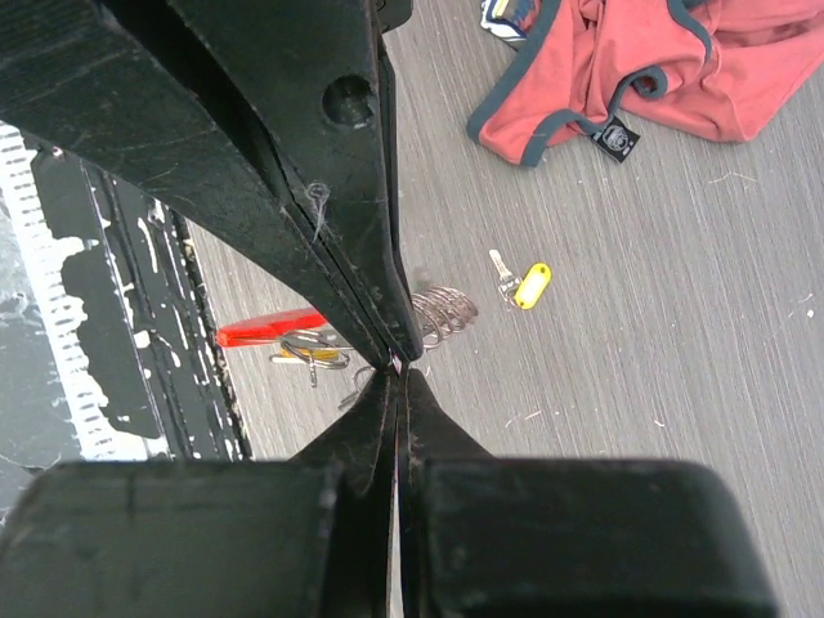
- What's the distance from the claw tips to the yellow key seen at (x=532, y=285)?
A) 363 millimetres
B) 1572 millimetres
C) 756 millimetres
- A) 363 millimetres
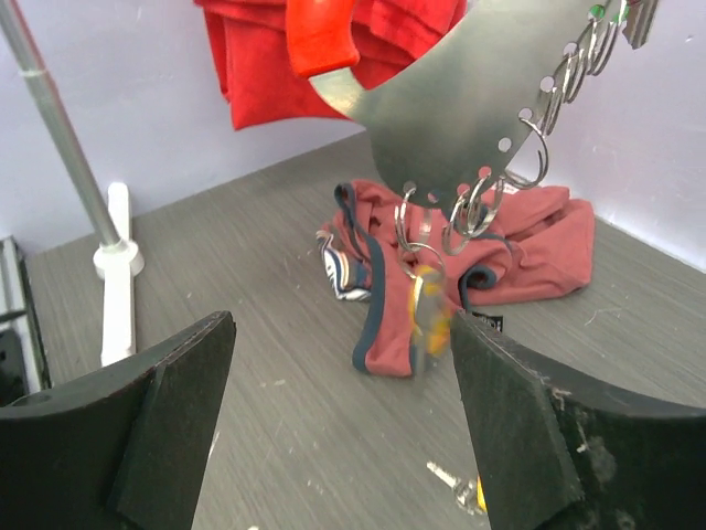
- What's the distance from the claw tips to the silvery plate seen at (x=474, y=98)?
A) 121 millimetres
B) 83 millimetres
C) 57 millimetres
D) 177 millimetres
- B) 83 millimetres
